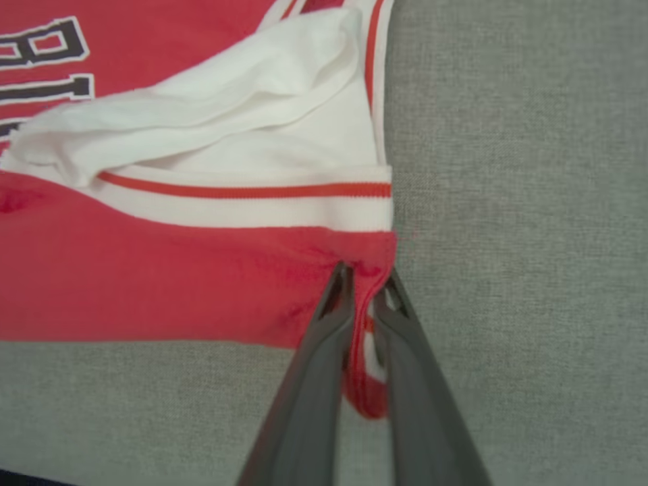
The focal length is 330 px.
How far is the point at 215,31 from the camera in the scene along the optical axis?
0.139 m

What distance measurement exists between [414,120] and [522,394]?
0.119 metres

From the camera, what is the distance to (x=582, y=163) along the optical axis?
0.124 m

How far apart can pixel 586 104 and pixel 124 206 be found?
19.1cm

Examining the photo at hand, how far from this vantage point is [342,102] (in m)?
0.127

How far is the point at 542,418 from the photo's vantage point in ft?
0.411

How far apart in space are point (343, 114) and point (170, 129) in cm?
6.7

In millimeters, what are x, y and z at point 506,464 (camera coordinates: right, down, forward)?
(74, 90, 128)

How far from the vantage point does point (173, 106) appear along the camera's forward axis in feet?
0.425

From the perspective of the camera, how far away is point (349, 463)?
133mm

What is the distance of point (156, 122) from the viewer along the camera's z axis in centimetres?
13.1

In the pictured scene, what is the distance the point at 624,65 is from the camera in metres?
0.124

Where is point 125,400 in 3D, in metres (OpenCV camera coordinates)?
(-0.085, 0.068, 0.148)

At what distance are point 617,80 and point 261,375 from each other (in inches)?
7.58

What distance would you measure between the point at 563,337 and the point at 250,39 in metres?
0.170

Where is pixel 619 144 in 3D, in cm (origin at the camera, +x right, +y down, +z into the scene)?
(12.0, -4.0, 12.3)

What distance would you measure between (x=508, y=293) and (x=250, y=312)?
0.102 m

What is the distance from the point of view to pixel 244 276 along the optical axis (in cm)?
13.1
